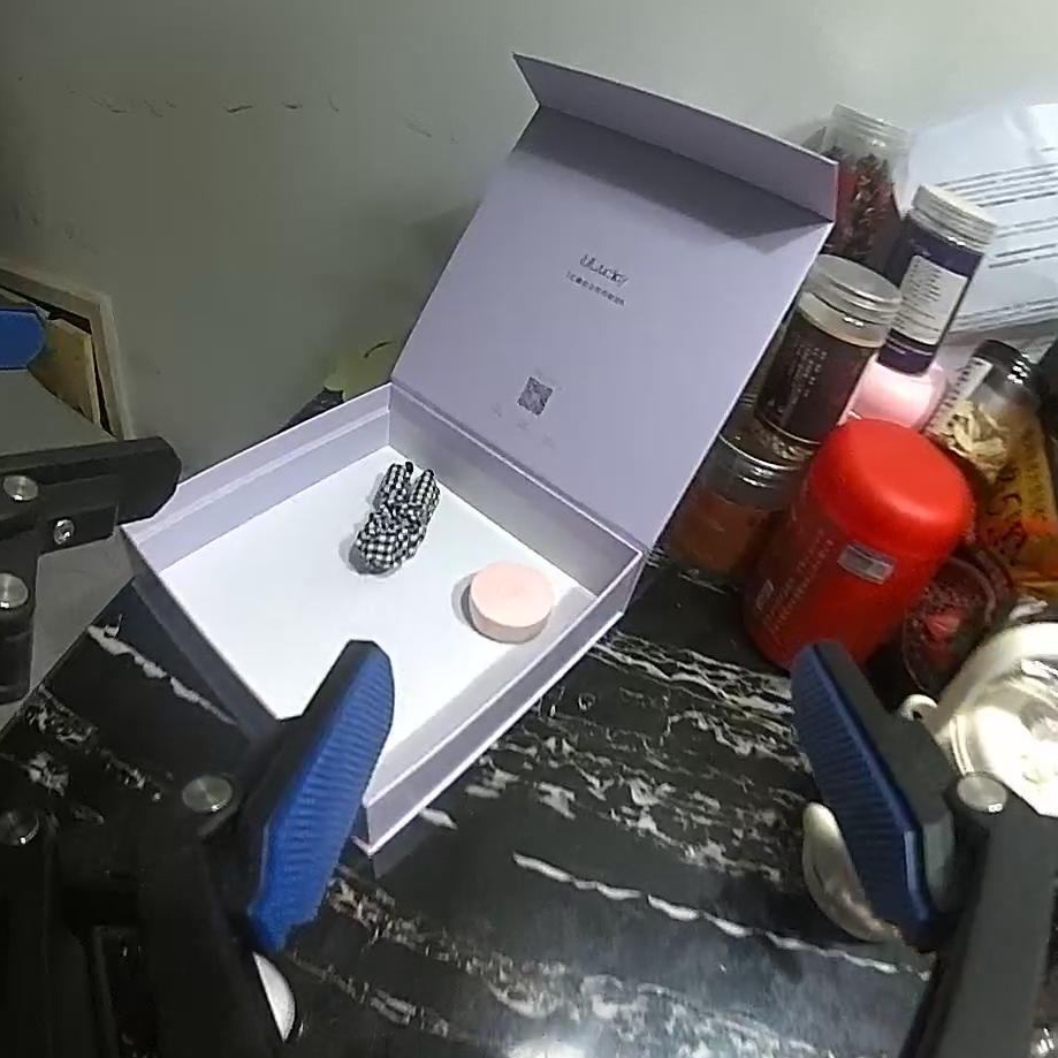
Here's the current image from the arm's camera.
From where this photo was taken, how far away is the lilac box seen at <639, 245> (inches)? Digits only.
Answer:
16.6
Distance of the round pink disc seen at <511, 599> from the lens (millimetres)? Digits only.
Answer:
412
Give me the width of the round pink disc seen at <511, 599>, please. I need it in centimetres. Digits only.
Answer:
5.1
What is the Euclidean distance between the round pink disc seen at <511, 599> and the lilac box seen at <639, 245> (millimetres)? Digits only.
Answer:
227
